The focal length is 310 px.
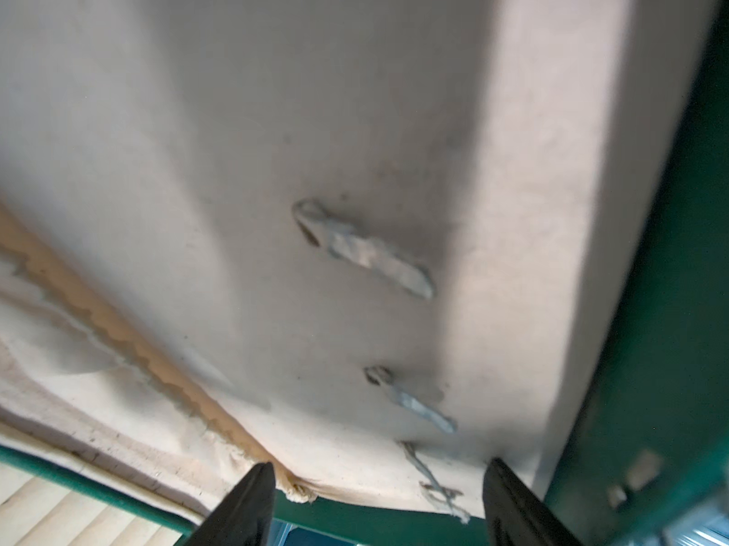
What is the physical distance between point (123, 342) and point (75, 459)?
62 mm

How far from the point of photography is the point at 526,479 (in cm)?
8.7

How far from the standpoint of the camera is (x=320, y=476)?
14.8 centimetres

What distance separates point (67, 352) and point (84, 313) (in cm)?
1.3

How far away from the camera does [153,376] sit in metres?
0.103

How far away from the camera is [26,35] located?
1.78 inches

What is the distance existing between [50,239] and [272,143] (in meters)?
0.068

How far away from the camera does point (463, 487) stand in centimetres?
10.6

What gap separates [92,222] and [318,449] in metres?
0.104

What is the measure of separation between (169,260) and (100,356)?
0.053 metres

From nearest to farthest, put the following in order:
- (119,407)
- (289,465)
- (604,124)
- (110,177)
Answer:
(604,124)
(110,177)
(119,407)
(289,465)

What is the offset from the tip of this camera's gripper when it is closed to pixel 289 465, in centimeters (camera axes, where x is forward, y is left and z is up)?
(6.1, 4.3, -3.6)

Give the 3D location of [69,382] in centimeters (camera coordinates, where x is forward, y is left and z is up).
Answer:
(10.0, 9.3, -3.3)

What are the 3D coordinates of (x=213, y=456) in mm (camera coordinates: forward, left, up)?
(134, 66, -76)

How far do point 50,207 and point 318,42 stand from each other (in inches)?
2.58

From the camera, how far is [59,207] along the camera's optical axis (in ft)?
0.212

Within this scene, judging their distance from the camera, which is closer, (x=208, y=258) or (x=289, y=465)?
(x=208, y=258)

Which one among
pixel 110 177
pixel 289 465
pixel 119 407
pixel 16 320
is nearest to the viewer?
pixel 110 177

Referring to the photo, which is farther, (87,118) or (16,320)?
(16,320)

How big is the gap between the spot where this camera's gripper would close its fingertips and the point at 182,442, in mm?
87

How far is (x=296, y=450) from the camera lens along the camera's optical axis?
0.439ft

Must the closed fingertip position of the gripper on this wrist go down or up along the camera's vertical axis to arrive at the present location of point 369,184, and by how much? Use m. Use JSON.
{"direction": "up", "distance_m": 0.068}

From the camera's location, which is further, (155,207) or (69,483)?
(69,483)

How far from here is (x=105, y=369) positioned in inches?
3.83

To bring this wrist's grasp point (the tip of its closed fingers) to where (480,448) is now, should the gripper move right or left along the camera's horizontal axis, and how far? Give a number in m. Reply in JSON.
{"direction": "right", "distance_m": 0.028}

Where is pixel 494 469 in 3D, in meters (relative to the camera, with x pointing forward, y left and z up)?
(0.080, -0.036, -0.051)

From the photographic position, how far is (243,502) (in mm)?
72
